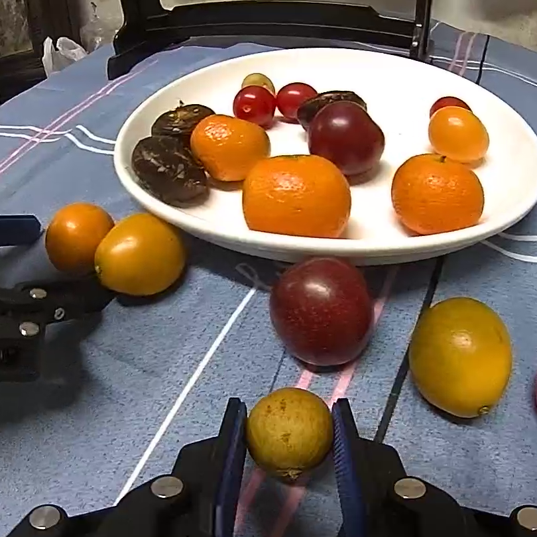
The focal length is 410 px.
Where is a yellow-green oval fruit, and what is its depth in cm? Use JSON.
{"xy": [460, 357], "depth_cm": 12.1}
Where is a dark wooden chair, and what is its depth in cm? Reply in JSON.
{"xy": [274, 9], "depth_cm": 35.1}
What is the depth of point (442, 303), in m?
0.136
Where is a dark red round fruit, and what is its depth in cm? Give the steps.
Location: (321, 311)
Edges: (305, 260), (340, 366)
Apparent span = sqrt((340 - 305)**2 + (366 - 260)**2) = 112 px
Real span ~ 3.9 cm
Depth = focal length * real span / apparent span = 410 * 3.9 / 112 = 14.3 cm
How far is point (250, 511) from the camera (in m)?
0.123
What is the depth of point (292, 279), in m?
0.140
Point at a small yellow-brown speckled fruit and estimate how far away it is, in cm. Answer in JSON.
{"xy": [289, 431], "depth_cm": 10.6}
